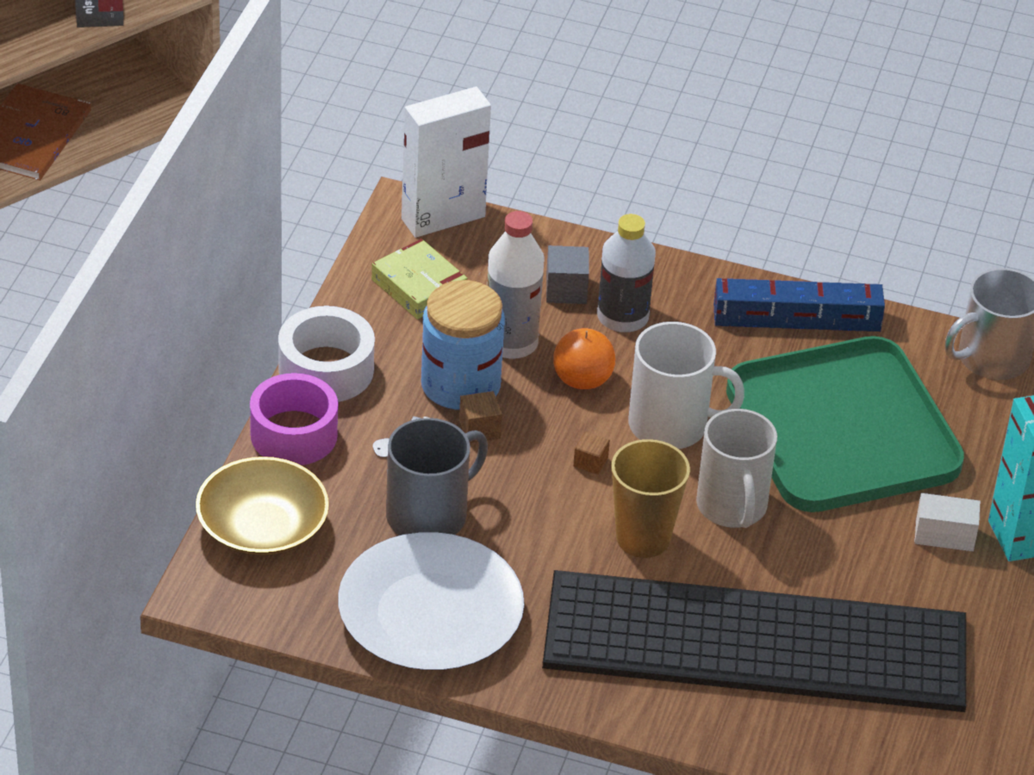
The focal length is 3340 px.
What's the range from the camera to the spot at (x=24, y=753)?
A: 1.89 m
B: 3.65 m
B
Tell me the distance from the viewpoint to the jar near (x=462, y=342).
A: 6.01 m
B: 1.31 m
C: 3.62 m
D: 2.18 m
C
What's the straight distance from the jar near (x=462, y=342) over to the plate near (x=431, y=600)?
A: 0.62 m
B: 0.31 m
B
